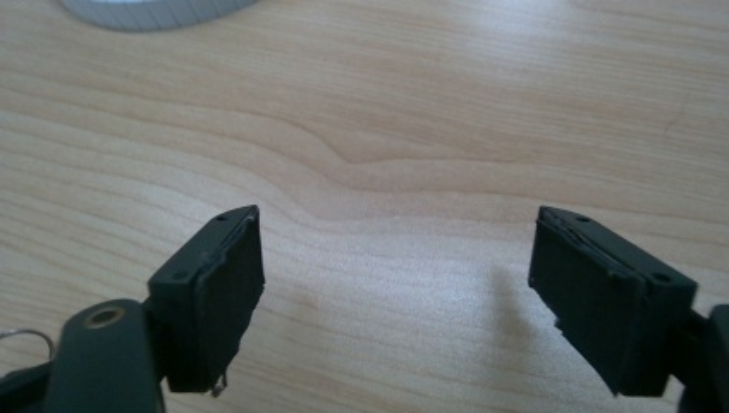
Question: How far does the surface at (404, 277) sit from the surface at (483, 336)? Give it in millimetres.
Answer: The 3D distance between the surface at (483, 336) and the surface at (404, 277) comes to 29 mm.

Question: The surface at (404, 277) is how far from the camera? Give it in millimetres.
Answer: The range from the camera to the surface at (404, 277) is 121 mm.

Question: How far does the camera sit from the surface at (150, 71)? Give it in millimetres.
Answer: The depth of the surface at (150, 71) is 173 mm.

